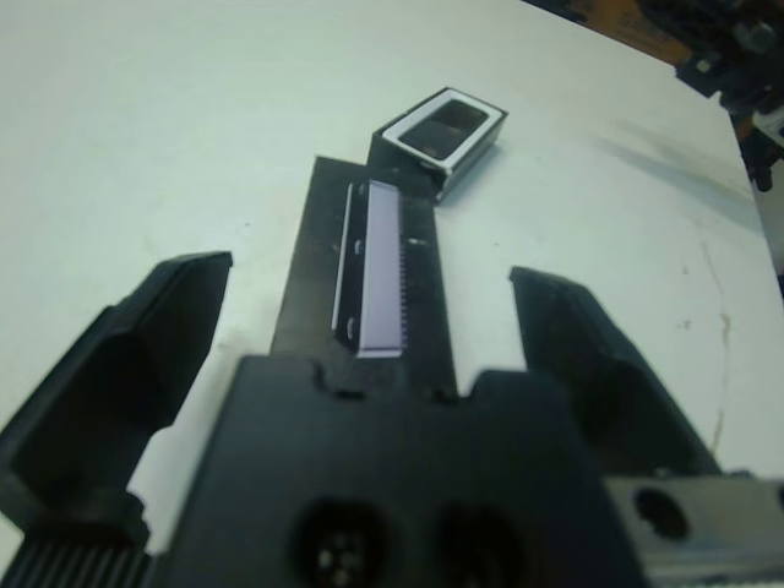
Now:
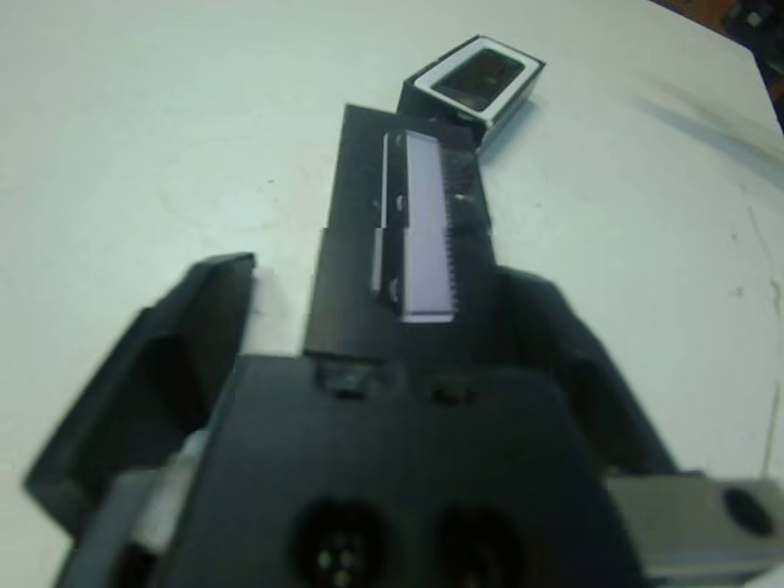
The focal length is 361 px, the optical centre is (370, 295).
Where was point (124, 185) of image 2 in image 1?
[108, 230]
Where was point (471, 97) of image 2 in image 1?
[434, 147]
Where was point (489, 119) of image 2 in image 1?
[449, 167]
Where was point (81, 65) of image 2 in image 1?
[75, 117]
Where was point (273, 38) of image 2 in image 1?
[257, 91]
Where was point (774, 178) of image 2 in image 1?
[733, 212]
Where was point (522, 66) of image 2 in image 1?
[486, 116]
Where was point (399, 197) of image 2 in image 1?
[358, 242]
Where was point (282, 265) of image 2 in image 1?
[251, 303]
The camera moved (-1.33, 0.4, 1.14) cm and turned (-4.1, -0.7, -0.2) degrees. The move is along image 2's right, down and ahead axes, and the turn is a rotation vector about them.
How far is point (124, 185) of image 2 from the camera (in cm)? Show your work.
In image 1: (108, 230)
Lens distortion: small
Corrected for the turn = (108, 230) rotated by (4.1, 0.7, 0.2) degrees = (111, 203)
Parallax in y = 203 - 185 = 18 px
Pixels from centre = 203 - 295 = -92 px
Depth = (focal length × move down - pixels from centre × move ahead) / parallax = (361 × 0.4 - (-92) × 1.14) / 18 = (144.4 - (-104.88)) / 18 = 249.28 / 18 = 13.8 cm
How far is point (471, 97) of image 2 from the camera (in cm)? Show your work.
In image 1: (434, 147)
Lens distortion: small
Corrected for the turn = (434, 147) rotated by (4.1, 0.7, 0.2) degrees = (441, 116)
Parallax in x = 441 - 471 = -30 px
Pixels from centre = 441 - 370 = 71 px
Depth = (focal length × move right - pixels from centre × move ahead) / parallax = (361 × (-1.33) - 71 × 1.14) / (-30) = (-480.13 - 80.94) / (-30) = -561.07 / (-30) = 18.7 cm
